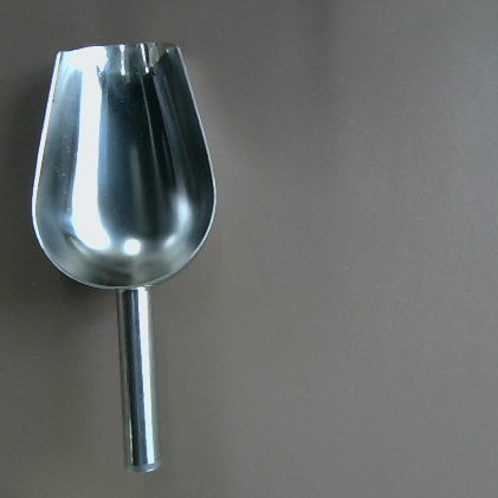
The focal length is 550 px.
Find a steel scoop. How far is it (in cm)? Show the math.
Location: (123, 188)
Endpoints: (40, 243), (187, 262)
Apparent size = sqrt((187 - 40)**2 + (262 - 243)**2) = 148 px
True size ~ 7.7 cm
Distance from the camera = focal length * true size / apparent size = 550 * 7.7 / 148 = 28.6 cm
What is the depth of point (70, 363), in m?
0.331
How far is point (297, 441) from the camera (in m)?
0.337
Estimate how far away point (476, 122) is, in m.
0.331
